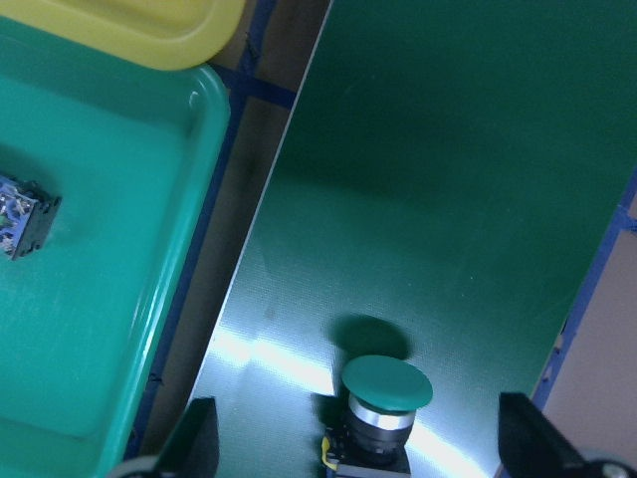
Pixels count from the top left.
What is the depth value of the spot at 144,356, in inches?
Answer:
The camera is 9.6in from the spot at 144,356.
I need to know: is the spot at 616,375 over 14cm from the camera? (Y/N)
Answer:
Y
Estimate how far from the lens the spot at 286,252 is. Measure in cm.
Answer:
The camera is 20.0cm from the spot at 286,252.
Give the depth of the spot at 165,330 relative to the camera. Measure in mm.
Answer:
The depth is 268mm.
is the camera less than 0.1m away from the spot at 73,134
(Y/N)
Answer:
N
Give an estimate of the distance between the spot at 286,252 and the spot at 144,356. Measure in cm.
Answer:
They're about 10.6cm apart.
